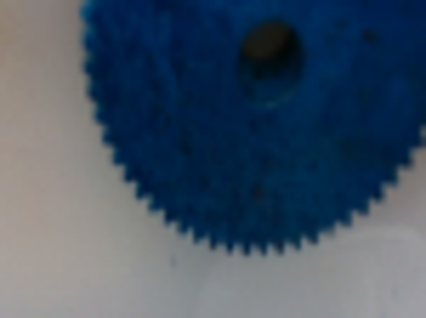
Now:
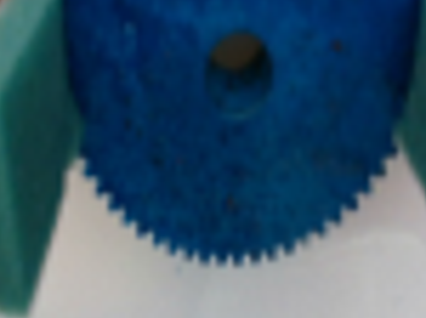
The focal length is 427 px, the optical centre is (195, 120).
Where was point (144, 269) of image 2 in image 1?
[72, 248]
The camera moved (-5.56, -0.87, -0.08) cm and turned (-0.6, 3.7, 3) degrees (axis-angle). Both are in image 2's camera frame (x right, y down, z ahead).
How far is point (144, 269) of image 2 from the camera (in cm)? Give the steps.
Match in image 1: (72, 248)
Lens distortion: too large to triangulate
Depth ≈ 24.0 cm
